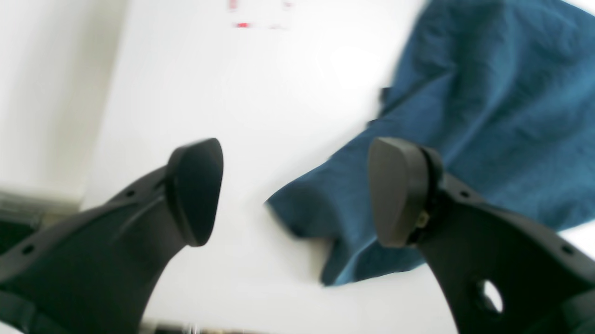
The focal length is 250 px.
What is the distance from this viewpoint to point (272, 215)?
0.276 m

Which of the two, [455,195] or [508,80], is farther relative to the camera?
[508,80]

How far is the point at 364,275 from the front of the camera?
0.250 meters

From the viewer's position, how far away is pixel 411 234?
8.4 centimetres

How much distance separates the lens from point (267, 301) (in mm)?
255

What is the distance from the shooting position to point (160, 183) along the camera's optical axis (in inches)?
3.13

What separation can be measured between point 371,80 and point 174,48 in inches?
10.30

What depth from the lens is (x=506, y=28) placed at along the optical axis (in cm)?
30.4

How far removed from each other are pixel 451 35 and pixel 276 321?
1.274ft

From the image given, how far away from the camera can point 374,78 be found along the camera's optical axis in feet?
1.008

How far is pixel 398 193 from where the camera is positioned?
0.266 feet

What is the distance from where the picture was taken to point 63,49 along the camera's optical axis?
387mm

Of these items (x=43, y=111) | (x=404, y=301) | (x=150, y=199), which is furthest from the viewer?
(x=43, y=111)

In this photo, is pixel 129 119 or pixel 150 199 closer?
pixel 150 199

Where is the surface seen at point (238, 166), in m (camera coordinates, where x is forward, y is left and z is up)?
(0.292, 0.074, 0.003)

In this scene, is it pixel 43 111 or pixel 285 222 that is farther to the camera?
pixel 43 111

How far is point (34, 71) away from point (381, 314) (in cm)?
60.0

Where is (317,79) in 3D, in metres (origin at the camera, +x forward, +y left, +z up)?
(0.312, -0.018, 0.112)

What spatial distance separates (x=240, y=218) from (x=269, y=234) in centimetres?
3.7

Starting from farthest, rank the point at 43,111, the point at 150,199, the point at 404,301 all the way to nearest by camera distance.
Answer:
the point at 43,111 → the point at 404,301 → the point at 150,199

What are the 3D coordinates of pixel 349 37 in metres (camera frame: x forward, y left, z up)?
(0.323, -0.060, 0.170)

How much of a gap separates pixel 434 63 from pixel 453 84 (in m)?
0.035

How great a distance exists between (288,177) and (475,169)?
20.2 centimetres
